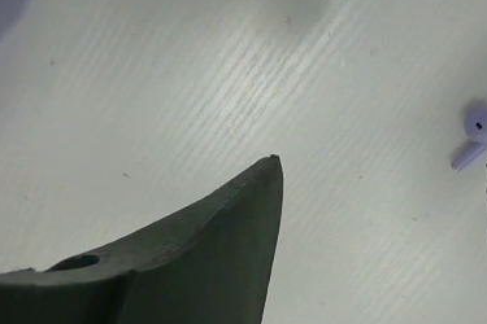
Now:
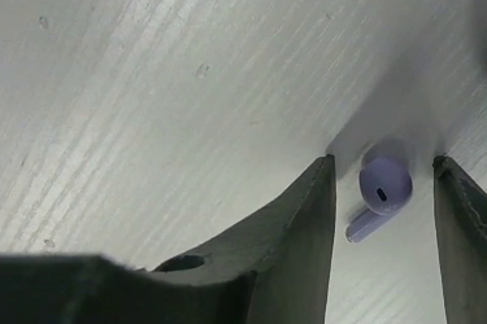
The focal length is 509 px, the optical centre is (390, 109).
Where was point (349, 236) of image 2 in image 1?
[455, 165]
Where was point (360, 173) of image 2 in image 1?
[463, 117]
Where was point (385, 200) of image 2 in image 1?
[481, 128]
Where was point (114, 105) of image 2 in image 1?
[318, 73]
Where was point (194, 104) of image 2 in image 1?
[365, 72]
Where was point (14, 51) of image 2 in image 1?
[269, 38]
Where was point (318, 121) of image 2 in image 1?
[439, 84]
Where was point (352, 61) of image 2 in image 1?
[462, 46]
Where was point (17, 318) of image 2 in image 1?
on the gripper
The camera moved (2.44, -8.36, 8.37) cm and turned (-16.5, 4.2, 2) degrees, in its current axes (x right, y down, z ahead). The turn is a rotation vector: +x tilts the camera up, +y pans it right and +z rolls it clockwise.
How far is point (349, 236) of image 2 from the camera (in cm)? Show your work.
Match in image 1: (455, 165)
Lens distortion: small
Corrected for the turn = (455, 165) rotated by (16.5, -4.2, -2) degrees = (417, 16)
Parallax in y = 16 - 236 = -220 px
Pixels from centre = 16 - 109 = -93 px
Depth = (focal length * move down - pixels from centre * move ahead) / parallax = (509 * (-8.36) - (-93) * 8.37) / (-220) = (-4255.24 - (-778.41)) / (-220) = -3476.83 / (-220) = 15.8 cm
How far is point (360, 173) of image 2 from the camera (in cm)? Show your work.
Match in image 1: (463, 117)
Lens distortion: small
Corrected for the turn = (463, 117) rotated by (16.5, -4.2, -2) degrees = (425, -35)
Parallax in y = -35 - 173 = -208 px
Pixels from centre = -35 - 109 = -144 px
Depth = (focal length * move down - pixels from centre * move ahead) / parallax = (509 * (-8.36) - (-144) * 8.37) / (-208) = (-4255.24 - (-1205.28)) / (-208) = -3049.96 / (-208) = 14.7 cm
